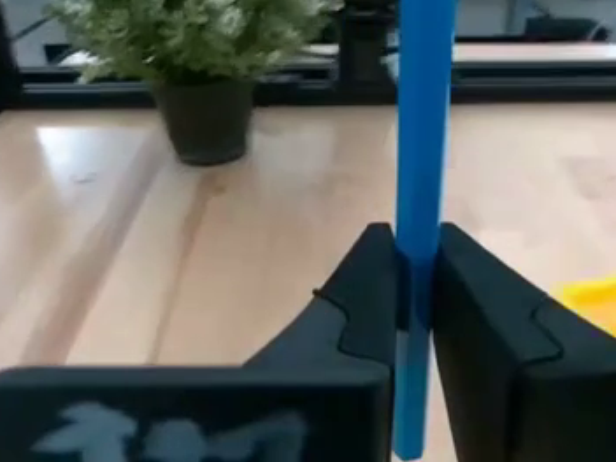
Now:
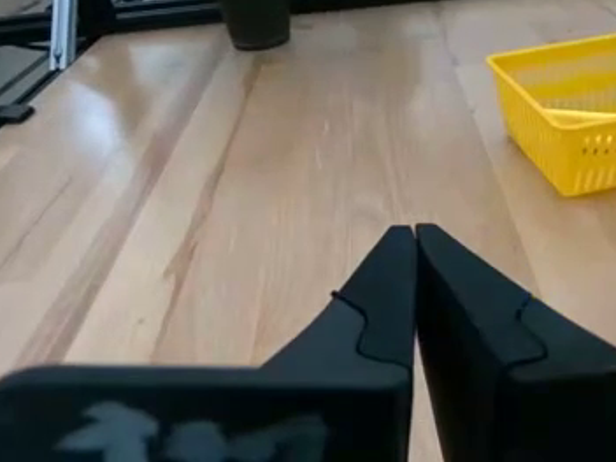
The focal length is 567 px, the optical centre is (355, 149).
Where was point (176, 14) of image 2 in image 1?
[104, 94]
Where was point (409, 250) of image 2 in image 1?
on the gripper
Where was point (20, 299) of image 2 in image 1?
out of view
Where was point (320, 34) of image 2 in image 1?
[289, 142]
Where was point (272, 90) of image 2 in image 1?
[222, 250]
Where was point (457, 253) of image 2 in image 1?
on the gripper
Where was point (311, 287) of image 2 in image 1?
out of view
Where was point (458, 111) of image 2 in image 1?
hidden
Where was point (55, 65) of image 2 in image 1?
out of view
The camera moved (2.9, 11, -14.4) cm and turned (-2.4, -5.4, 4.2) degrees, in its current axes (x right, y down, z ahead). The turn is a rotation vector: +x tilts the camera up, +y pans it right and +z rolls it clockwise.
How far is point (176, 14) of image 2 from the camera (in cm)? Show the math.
Same point in image 1: (104, 94)
Lens distortion: small
Without the rotation = (104, 94) rotated by (2.4, 5.4, -4.2) degrees = (161, 88)
Disparity in y = 88 - 14 = 74 px
Pixels from centre = 88 - 149 = -61 px
Depth = (focal length * move down - pixels from centre * move ahead) / disparity = (567 * 11 - (-61) * (-14.4)) / 74 = (6237 - 878.4) / 74 = 5358.6 / 74 = 72.4 cm
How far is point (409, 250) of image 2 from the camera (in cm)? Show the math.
Same point in image 1: it moves with the camera, so can't triangulate
Estimated depth ~ 9.1 cm
